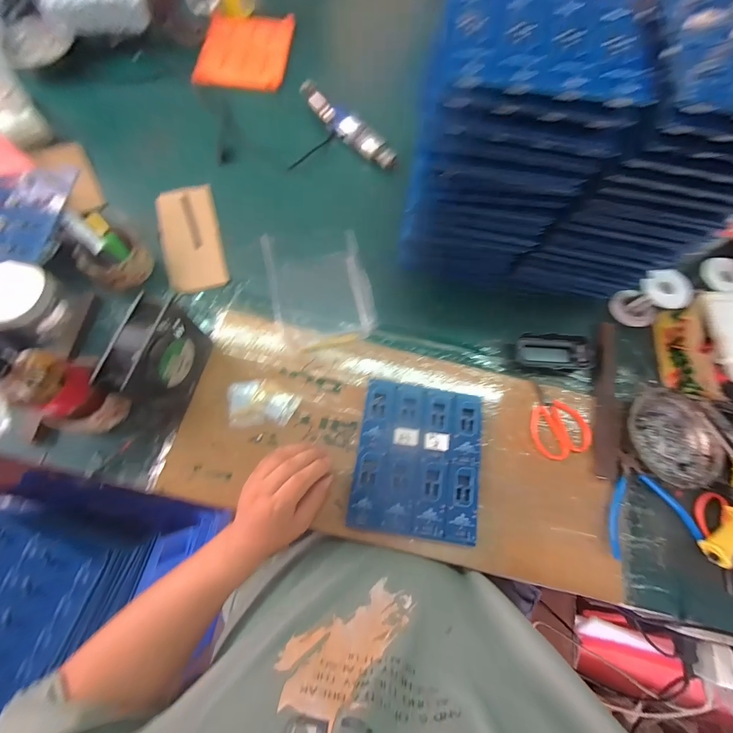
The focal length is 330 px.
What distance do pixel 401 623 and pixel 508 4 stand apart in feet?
1.841

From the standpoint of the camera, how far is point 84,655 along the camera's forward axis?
0.310 m

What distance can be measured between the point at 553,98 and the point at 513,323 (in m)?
0.311

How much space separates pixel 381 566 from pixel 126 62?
1022mm

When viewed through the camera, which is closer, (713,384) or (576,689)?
(576,689)

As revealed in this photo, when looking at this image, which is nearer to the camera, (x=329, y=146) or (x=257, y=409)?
(x=257, y=409)

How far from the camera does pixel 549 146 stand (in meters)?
0.315

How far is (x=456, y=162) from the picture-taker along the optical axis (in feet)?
1.098

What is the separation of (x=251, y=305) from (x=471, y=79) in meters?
0.391

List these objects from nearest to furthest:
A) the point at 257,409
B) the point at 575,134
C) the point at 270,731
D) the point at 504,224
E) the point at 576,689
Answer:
1. the point at 270,731
2. the point at 576,689
3. the point at 575,134
4. the point at 504,224
5. the point at 257,409

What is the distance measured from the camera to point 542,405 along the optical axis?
0.481m

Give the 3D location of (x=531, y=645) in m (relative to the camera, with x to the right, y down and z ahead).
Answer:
(0.147, 0.249, 0.298)

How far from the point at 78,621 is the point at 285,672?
45.0 cm

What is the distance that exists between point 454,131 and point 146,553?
0.832m

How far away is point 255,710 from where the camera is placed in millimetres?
219

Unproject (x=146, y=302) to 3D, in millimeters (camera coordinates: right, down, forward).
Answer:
(-254, -74, 387)

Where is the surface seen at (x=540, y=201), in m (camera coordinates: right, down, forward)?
(0.194, -0.184, 0.373)

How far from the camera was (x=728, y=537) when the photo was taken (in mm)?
431

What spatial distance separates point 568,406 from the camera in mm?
492

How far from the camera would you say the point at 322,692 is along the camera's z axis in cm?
23.7

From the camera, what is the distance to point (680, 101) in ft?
0.876

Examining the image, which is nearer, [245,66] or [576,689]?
[576,689]

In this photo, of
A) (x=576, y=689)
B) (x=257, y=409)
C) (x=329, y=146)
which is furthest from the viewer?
(x=329, y=146)
